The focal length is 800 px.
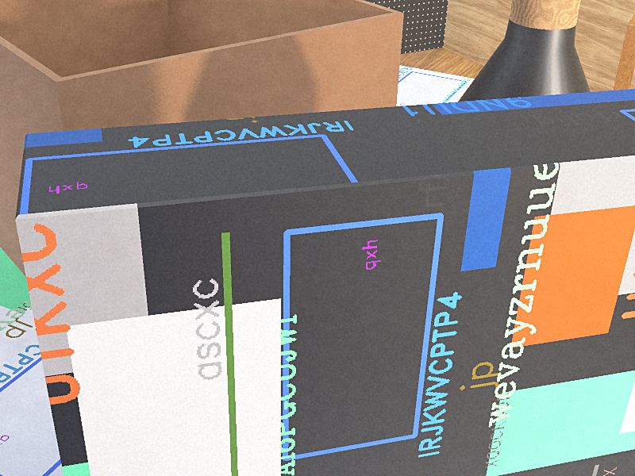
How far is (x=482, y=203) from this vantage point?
22.5cm

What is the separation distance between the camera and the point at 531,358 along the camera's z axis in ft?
0.857

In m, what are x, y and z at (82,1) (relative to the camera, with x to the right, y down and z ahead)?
(-0.262, -0.264, 0.897)

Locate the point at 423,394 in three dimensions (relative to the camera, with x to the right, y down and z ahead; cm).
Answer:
(3.4, 5.0, 25.7)

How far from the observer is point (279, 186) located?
20.9cm

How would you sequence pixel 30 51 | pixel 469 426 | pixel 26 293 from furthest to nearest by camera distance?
pixel 30 51, pixel 26 293, pixel 469 426

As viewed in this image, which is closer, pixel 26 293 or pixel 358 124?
pixel 358 124

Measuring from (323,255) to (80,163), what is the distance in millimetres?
70

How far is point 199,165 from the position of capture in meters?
0.219

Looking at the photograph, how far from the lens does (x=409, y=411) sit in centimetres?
25.9

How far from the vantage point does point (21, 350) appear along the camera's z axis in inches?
24.38

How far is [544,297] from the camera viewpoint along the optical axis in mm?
249

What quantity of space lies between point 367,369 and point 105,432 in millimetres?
79

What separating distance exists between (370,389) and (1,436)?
38.0 cm

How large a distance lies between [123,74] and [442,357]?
355 millimetres

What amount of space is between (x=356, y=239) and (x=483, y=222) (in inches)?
1.49

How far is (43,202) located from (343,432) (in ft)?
0.391

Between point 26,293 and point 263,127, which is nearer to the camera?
point 263,127

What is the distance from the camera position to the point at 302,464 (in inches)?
10.18

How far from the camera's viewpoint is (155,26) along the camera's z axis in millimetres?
966

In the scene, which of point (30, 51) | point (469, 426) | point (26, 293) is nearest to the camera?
point (469, 426)

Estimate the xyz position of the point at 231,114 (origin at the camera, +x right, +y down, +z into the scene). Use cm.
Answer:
(-6.4, -9.2, 59.7)

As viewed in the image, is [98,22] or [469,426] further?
[98,22]
